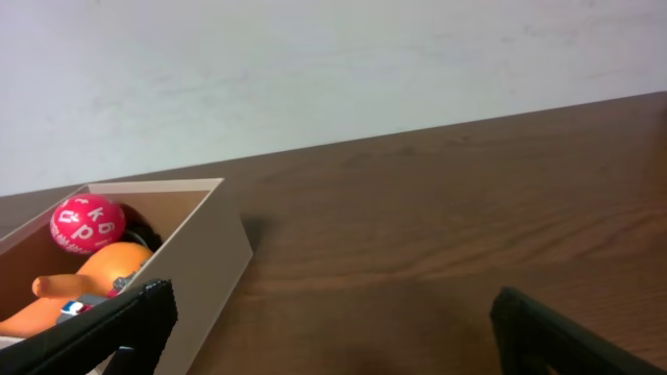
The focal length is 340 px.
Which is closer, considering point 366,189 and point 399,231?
point 399,231

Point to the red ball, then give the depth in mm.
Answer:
(87,223), 336 mm

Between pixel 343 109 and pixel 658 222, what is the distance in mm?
429

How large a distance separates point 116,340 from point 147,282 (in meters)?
0.18

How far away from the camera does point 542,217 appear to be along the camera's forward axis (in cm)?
36.0

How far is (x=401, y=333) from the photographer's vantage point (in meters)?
0.27

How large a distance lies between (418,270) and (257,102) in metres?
0.40

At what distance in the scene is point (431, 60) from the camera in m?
0.55

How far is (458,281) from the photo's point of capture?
1.005 ft

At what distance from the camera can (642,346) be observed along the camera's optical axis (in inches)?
9.13

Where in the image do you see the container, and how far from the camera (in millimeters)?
[193, 265], 294 millimeters

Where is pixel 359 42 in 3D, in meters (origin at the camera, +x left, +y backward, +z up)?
(-0.045, -0.532, 0.227)

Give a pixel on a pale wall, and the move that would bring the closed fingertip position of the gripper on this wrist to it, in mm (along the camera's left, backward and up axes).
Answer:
(314, 73), offset (26, -461, 220)

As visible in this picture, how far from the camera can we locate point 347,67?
0.55 m

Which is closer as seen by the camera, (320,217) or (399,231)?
(399,231)

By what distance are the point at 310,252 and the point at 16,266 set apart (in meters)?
0.28

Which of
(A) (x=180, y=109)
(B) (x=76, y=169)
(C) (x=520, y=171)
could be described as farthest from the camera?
(B) (x=76, y=169)

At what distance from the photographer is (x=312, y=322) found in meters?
0.29

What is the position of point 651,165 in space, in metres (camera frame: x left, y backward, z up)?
(-0.388, -0.405, 0.025)

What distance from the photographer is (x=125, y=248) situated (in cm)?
33.5

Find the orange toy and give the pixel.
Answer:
(105,272)
